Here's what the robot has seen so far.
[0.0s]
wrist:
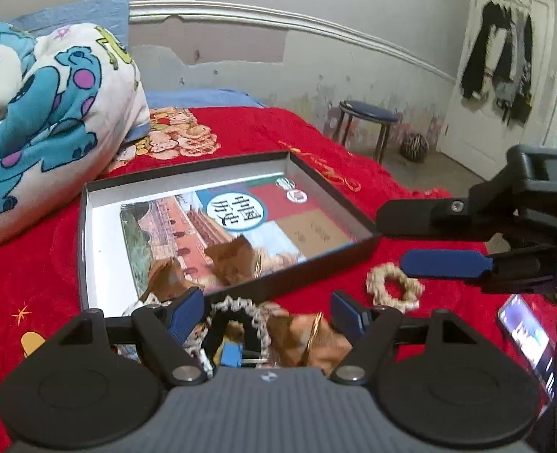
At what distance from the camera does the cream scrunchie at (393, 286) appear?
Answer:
29.5 cm
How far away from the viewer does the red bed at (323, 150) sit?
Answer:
59.0 cm
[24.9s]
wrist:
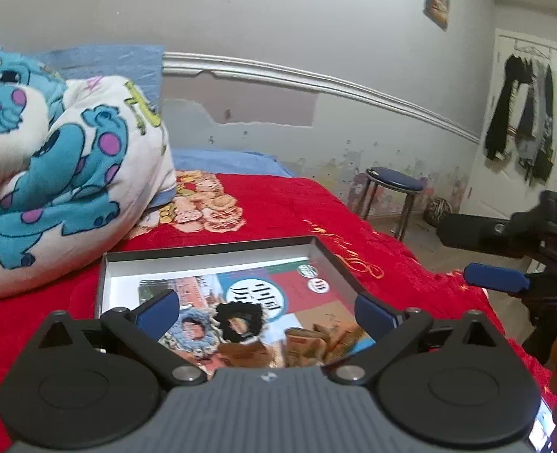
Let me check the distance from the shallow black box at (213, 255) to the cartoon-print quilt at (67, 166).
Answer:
23.9 cm
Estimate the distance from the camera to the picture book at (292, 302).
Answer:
35.8 cm
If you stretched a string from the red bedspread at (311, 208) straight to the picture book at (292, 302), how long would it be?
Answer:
32.9 cm
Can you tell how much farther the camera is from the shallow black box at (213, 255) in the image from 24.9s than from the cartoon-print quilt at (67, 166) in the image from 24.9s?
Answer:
10.9 cm
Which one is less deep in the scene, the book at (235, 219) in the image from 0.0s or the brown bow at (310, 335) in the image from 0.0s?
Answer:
The brown bow
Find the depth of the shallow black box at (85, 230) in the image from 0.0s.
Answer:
25.9 cm
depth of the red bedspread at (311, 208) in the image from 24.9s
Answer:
64.9 cm
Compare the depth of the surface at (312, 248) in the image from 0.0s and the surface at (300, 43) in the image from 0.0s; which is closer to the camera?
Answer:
The surface at (312, 248) in the image from 0.0s
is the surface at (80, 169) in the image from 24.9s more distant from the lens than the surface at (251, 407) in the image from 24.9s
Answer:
Yes
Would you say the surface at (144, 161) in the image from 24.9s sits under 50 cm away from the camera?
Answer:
Yes
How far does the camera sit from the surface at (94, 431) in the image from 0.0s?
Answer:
3.4 cm
